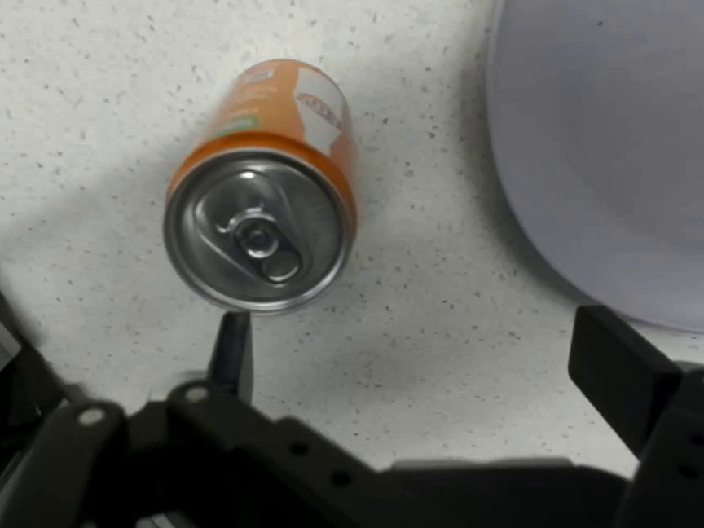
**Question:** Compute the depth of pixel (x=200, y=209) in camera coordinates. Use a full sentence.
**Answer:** The distance from the camera to pixel (x=200, y=209) comes out to 0.162 m.

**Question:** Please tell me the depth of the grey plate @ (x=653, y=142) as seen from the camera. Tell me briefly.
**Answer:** The depth of the grey plate @ (x=653, y=142) is 0.261 m.

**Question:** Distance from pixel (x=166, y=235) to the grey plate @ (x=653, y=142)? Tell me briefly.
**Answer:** From the grey plate @ (x=653, y=142) to pixel (x=166, y=235) it is 0.206 m.

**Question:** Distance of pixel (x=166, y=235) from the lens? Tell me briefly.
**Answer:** In camera coordinates, pixel (x=166, y=235) has a depth of 0.166 m.

